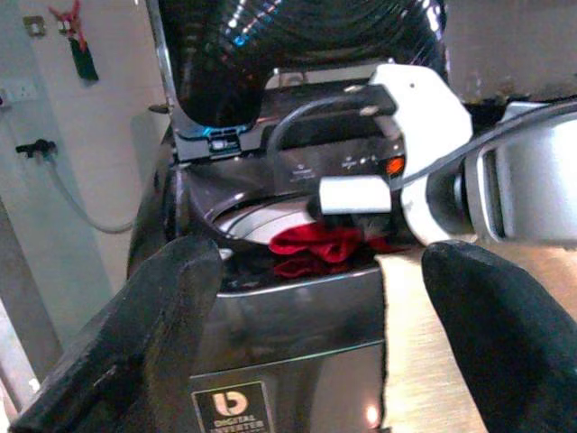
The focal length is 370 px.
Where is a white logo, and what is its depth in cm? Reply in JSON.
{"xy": [227, 409], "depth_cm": 24.4}
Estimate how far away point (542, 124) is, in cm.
15.0
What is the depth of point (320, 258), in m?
0.268
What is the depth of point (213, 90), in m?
0.498
